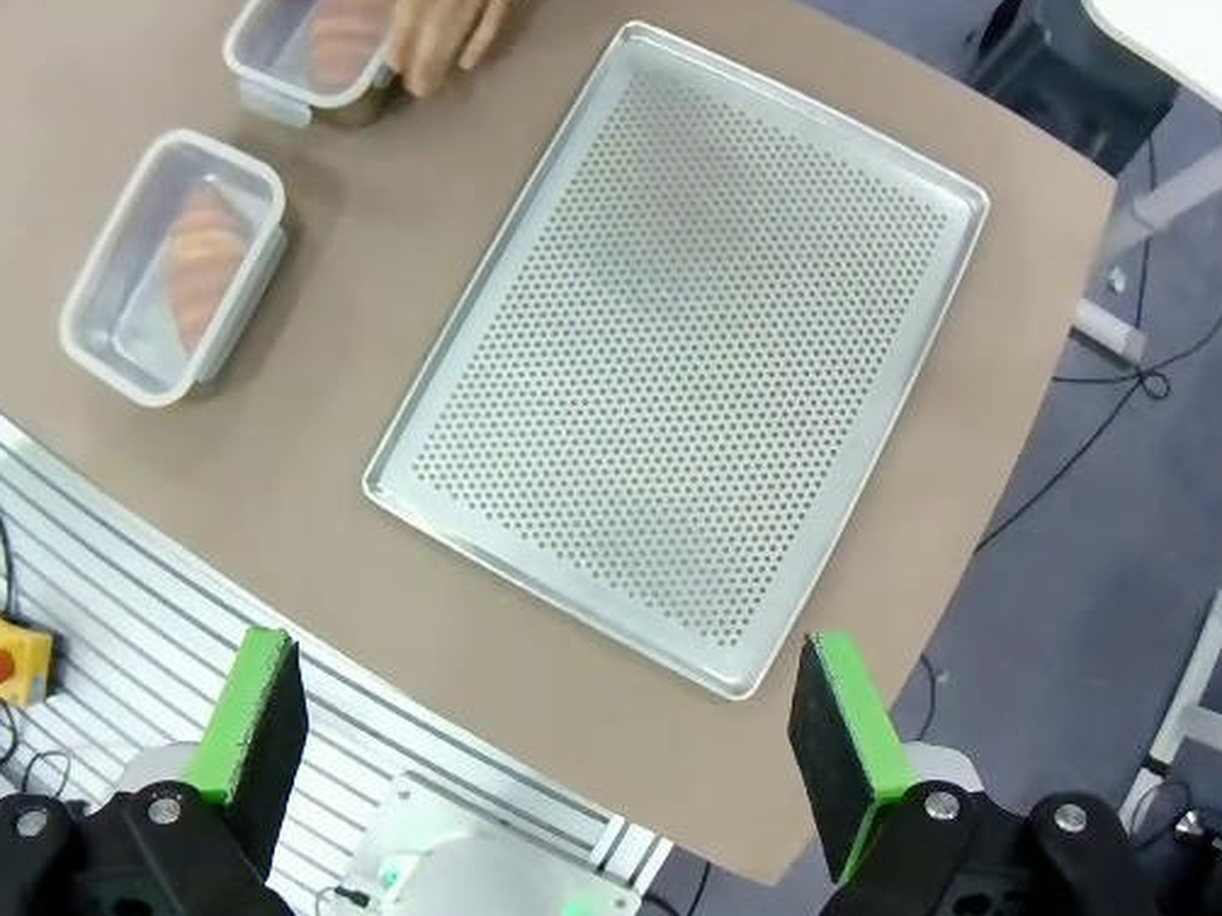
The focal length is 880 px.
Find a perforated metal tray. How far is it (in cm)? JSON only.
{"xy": [652, 406], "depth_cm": 60.4}
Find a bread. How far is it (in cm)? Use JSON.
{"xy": [207, 236], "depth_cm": 63.6}
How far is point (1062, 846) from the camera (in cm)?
7.7
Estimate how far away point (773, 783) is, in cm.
56.3
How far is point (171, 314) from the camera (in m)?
0.651
